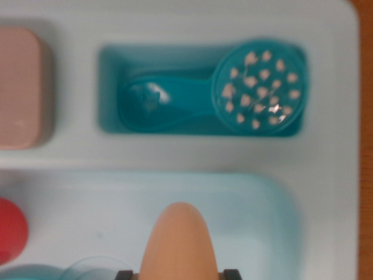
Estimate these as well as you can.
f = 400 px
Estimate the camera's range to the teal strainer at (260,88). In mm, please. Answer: 168 mm.
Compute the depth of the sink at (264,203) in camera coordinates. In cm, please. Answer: 23.5 cm.
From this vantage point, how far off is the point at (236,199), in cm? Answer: 24.1 cm.
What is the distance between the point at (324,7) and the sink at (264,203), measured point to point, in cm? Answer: 11.1 cm.
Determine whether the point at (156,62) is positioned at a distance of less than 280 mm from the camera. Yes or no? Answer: Yes.
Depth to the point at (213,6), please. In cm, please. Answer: 17.9 cm.
